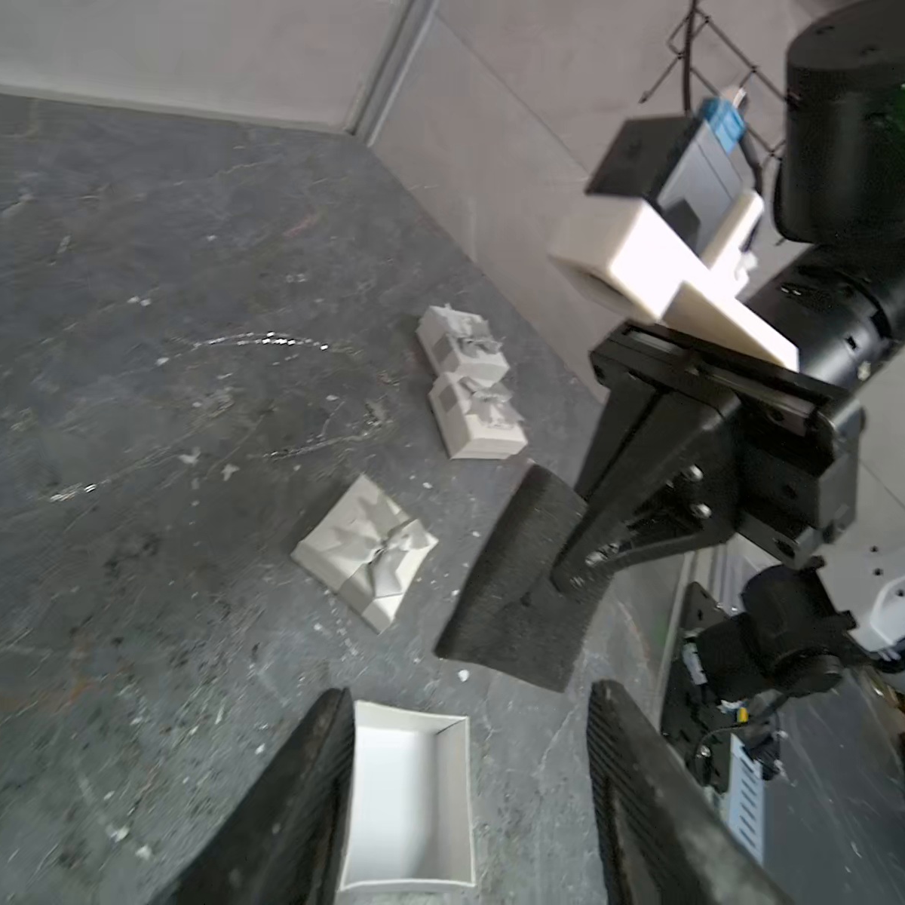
To grasp the white box located at column 409, row 827, the jaws have to slide left.
For the fingertips to be even with the white box located at column 409, row 827, the arm must advance 9.3cm.
Per the wrist feed, pointing the jaws at the white box located at column 409, row 827 needs a move down.
